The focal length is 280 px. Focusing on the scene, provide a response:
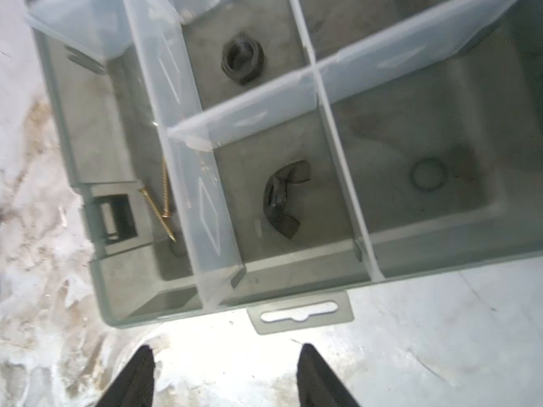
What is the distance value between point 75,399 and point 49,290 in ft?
0.277

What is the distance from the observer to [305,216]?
6.21 inches

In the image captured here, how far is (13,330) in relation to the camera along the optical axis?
0.205 meters

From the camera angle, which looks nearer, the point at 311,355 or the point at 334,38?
the point at 311,355

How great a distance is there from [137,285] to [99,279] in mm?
24

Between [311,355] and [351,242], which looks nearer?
[311,355]

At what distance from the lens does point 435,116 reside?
14.6 cm

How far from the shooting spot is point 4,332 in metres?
0.208

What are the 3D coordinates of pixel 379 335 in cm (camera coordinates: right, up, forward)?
(5.5, -6.5, 15.6)

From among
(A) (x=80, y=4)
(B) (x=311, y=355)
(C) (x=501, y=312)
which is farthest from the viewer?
(C) (x=501, y=312)

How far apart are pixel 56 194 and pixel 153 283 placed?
110 mm

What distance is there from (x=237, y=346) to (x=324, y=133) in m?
0.129

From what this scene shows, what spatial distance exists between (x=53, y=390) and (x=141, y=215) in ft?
0.562

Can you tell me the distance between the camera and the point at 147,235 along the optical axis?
165mm

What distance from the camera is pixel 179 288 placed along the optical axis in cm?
17.1

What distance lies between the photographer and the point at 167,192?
0.171 m

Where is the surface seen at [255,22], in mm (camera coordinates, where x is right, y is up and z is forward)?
(-10, 96, 156)

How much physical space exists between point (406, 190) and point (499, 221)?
1.56 inches

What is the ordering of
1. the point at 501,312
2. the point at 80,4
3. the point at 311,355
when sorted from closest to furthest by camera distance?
1. the point at 311,355
2. the point at 80,4
3. the point at 501,312

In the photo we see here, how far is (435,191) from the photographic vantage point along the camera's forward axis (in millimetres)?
147

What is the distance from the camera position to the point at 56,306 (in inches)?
7.69

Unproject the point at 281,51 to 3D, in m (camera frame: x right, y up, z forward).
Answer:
(0.004, 0.078, 0.155)

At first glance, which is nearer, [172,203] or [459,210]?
[459,210]
